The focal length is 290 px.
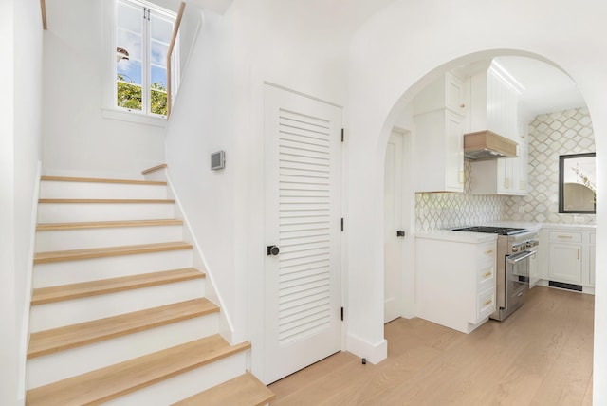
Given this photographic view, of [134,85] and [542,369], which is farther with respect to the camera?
[134,85]

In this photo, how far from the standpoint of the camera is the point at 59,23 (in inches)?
130

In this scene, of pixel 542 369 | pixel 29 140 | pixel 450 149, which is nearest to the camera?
pixel 29 140

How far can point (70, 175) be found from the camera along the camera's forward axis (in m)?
3.37

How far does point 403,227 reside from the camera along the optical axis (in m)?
3.23

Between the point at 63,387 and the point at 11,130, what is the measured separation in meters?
1.19

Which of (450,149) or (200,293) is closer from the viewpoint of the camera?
(200,293)

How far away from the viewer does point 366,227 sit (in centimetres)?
232

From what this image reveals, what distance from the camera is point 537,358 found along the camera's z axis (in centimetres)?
238

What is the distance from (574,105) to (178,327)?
613cm

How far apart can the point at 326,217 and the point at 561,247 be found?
13.8 feet

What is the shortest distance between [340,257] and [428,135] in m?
1.80

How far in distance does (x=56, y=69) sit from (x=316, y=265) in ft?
12.0

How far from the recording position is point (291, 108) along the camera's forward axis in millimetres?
2092

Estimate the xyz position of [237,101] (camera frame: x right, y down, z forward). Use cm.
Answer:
(-41, -63, 183)

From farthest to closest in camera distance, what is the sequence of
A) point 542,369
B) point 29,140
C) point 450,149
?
point 450,149, point 542,369, point 29,140

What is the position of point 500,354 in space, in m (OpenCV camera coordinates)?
(1.64, 1.26, 2.44)

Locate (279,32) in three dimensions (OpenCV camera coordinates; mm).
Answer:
(-166, -1171, 2004)

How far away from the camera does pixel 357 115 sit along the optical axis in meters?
2.41

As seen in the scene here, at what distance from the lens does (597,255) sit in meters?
1.38

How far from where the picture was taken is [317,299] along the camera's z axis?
7.36 ft

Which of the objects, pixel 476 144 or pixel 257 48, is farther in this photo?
pixel 476 144

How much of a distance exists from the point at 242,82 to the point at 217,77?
0.99 feet
